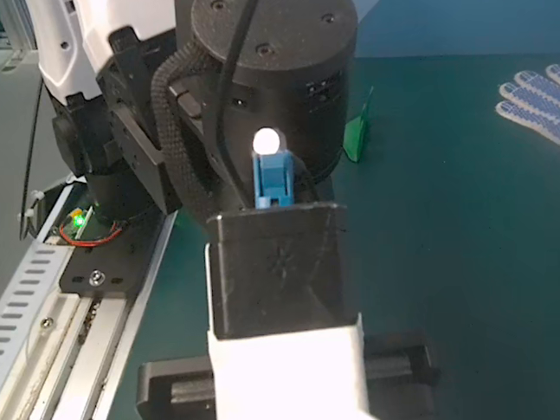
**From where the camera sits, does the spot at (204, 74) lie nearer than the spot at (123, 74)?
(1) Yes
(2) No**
(1) Yes

